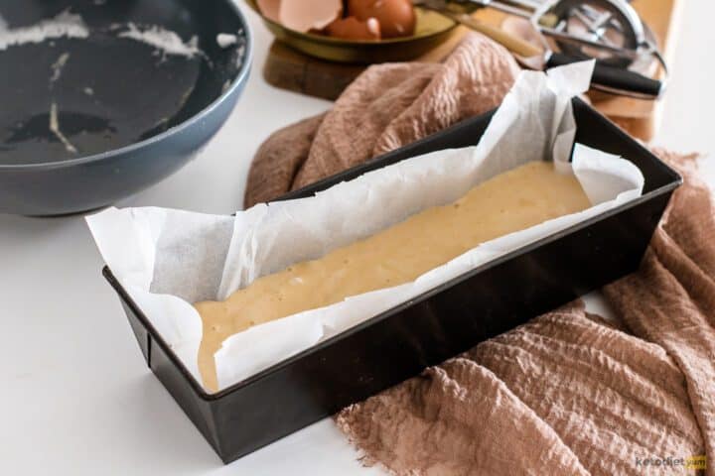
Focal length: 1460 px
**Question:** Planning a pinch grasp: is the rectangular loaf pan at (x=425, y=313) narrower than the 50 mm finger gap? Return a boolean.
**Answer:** False

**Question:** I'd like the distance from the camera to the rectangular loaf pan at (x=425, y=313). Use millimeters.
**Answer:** 677

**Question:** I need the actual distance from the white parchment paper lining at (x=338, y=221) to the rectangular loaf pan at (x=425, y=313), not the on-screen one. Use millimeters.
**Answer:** 79

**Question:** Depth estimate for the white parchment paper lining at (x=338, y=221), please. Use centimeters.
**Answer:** 72.9

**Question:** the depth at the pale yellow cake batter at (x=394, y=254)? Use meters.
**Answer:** 0.729

